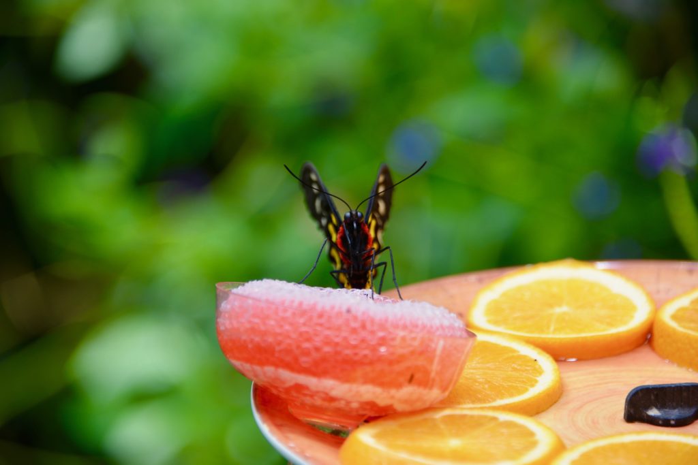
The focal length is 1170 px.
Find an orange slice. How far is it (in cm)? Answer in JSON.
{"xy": [567, 310], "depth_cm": 45.4}
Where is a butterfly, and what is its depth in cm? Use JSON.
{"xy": [352, 229], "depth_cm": 46.0}
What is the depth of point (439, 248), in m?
0.645
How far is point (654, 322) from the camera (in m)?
0.440
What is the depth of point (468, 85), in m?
0.675
